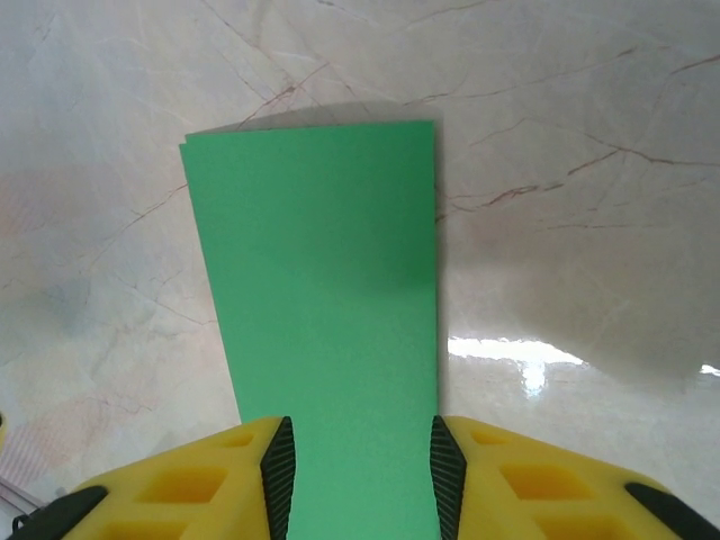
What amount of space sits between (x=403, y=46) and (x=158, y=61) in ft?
0.298

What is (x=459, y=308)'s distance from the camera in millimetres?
117

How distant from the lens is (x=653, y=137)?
0.083 m

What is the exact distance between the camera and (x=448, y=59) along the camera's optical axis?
98 mm

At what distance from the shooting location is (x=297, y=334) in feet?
0.507

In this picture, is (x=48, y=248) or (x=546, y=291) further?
(x=48, y=248)

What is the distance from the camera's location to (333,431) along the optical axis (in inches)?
6.38

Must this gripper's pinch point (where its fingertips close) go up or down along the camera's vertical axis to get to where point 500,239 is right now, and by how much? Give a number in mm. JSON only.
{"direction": "up", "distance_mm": 43}

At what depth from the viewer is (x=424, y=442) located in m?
0.140

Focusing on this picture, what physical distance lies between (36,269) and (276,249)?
198 millimetres

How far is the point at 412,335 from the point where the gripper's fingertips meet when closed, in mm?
42

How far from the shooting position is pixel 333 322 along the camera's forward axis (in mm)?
144

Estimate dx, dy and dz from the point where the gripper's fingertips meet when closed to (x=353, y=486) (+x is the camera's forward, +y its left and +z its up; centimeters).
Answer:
(7.4, 0.2, -4.6)

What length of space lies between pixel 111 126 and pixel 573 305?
0.175 meters

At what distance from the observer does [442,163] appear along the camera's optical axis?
0.107 m

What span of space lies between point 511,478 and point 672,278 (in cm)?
5.5

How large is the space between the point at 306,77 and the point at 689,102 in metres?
0.086

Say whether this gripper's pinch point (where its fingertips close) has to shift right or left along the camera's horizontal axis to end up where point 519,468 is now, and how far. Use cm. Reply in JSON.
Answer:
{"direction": "right", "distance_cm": 2.4}

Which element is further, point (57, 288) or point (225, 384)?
point (57, 288)

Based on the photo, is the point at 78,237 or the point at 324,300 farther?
the point at 78,237

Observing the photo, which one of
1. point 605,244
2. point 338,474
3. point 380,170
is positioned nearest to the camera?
point 605,244

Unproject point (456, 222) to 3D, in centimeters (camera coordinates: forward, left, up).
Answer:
(11.0, -2.5, 1.2)

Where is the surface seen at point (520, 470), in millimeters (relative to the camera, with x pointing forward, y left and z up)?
(68, -26, -31)

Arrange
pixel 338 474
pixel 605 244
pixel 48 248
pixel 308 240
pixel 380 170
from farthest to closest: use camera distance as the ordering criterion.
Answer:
pixel 48 248 → pixel 338 474 → pixel 308 240 → pixel 380 170 → pixel 605 244

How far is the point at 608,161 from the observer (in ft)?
0.289

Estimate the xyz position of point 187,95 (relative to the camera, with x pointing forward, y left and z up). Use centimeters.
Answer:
(14.5, 5.5, 5.8)
